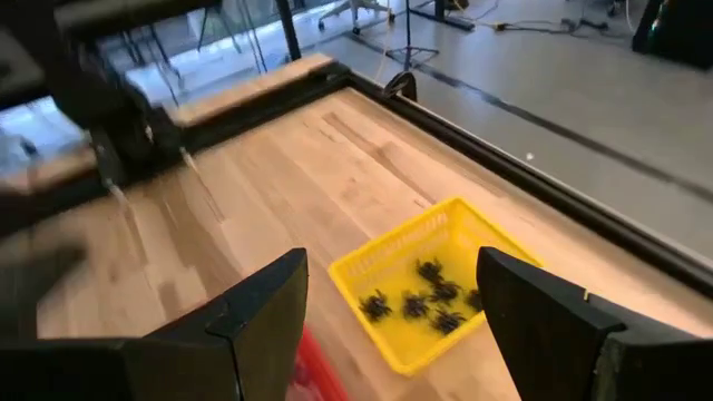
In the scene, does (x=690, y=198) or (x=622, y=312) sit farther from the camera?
(x=690, y=198)

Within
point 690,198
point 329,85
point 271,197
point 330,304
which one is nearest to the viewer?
point 330,304

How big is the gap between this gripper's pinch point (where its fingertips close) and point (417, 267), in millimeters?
268

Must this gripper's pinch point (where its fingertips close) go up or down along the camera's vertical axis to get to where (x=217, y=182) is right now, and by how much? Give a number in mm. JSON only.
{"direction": "up", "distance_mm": 44}

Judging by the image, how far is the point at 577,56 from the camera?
7.988 ft

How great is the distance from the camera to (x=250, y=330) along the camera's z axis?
64 millimetres

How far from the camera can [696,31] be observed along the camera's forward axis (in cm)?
211.5

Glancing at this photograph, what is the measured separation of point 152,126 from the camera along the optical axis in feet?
1.800

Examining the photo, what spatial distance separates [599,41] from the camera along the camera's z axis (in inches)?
100.46

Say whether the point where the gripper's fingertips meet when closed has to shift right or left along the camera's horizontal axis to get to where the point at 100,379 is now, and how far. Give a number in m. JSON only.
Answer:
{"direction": "left", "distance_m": 0.036}

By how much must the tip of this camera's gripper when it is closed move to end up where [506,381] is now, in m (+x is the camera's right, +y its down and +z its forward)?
(0.104, 0.127, 0.179)

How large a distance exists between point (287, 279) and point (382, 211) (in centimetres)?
36.0

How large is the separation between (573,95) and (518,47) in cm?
73.0

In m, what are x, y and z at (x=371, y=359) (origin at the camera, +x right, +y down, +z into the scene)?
(0.007, 0.139, 0.314)

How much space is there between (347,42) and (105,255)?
289.9 cm

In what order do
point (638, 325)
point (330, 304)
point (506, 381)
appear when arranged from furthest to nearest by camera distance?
1. point (330, 304)
2. point (506, 381)
3. point (638, 325)

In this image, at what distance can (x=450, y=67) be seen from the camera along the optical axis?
2535 millimetres

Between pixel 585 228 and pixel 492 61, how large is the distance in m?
2.444

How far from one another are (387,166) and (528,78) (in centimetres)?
220.9

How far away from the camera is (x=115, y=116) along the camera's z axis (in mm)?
477

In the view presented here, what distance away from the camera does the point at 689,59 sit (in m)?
2.191

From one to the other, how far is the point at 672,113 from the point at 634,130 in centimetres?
27.9

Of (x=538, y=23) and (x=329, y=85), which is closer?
(x=329, y=85)

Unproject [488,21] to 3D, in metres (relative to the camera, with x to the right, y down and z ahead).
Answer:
(1.052, -1.501, 3.023)

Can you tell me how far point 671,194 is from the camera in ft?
4.921

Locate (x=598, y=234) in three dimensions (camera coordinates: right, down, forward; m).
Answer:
(0.246, 0.036, 0.376)

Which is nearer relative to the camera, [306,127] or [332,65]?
[306,127]
